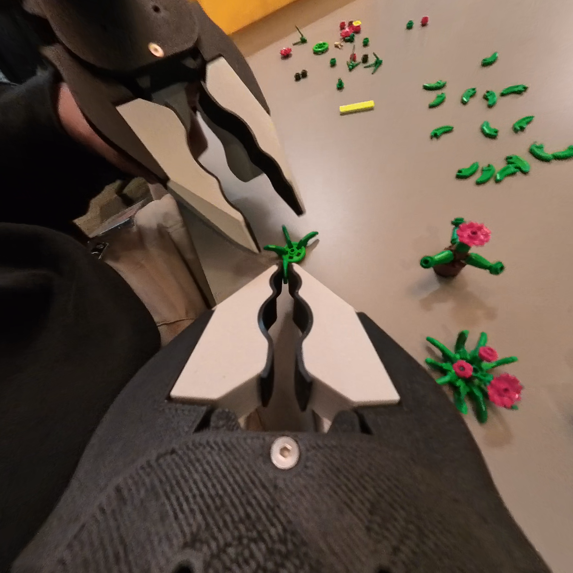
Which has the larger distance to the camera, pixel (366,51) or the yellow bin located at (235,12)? The yellow bin located at (235,12).
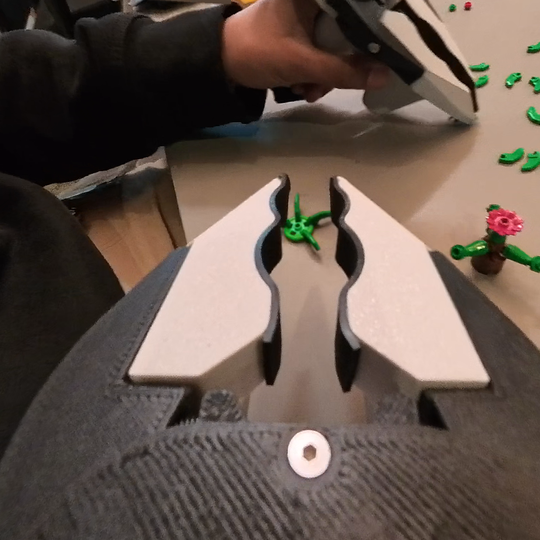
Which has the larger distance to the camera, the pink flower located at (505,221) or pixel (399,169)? Pixel (399,169).
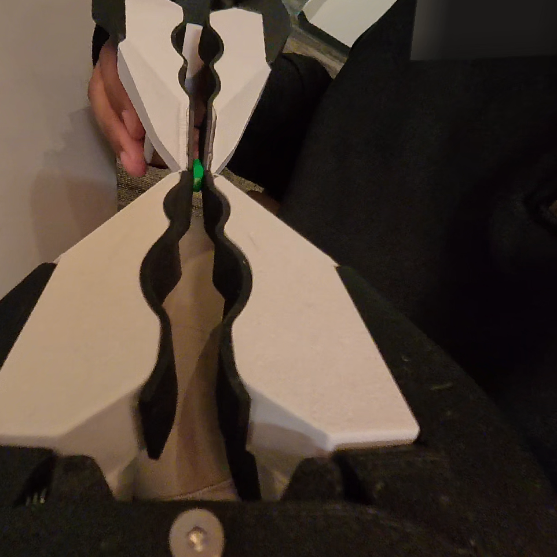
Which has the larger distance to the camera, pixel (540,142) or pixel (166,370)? Pixel (540,142).
